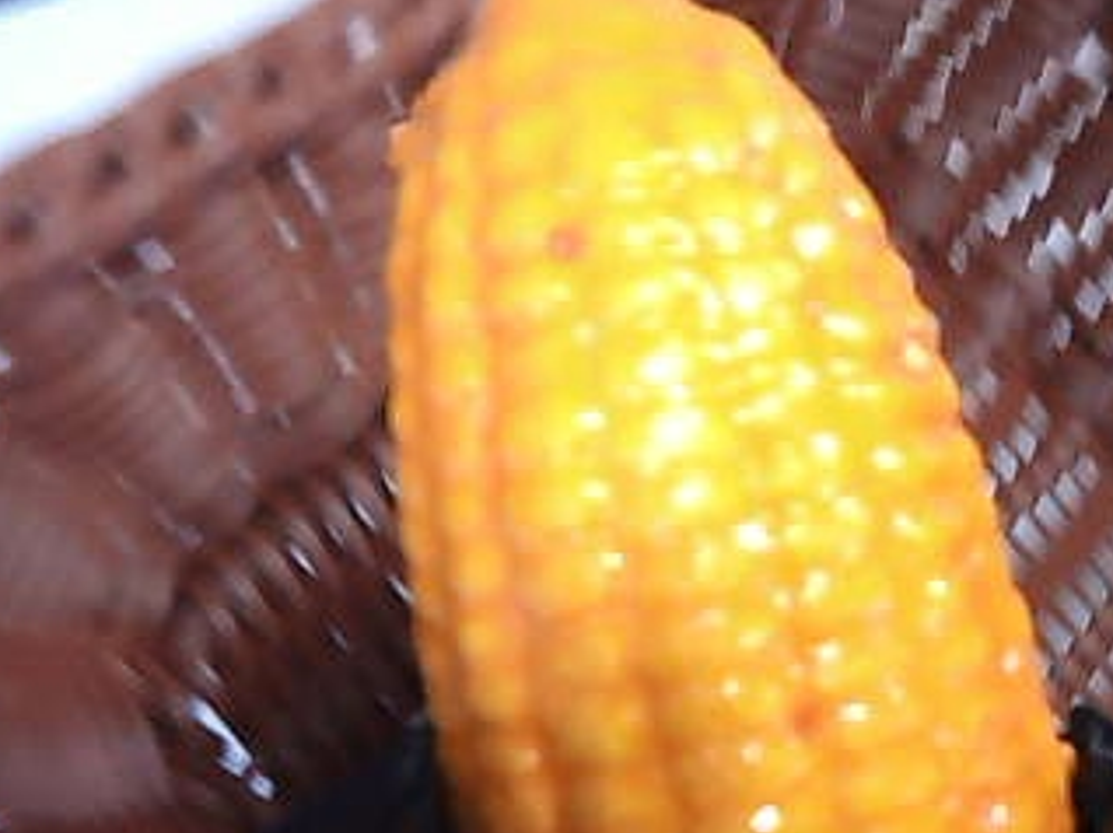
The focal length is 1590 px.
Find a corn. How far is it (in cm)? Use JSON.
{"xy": [757, 764], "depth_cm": 10.8}
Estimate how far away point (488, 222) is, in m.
0.115
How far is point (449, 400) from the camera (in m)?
0.115
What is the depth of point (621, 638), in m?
0.109
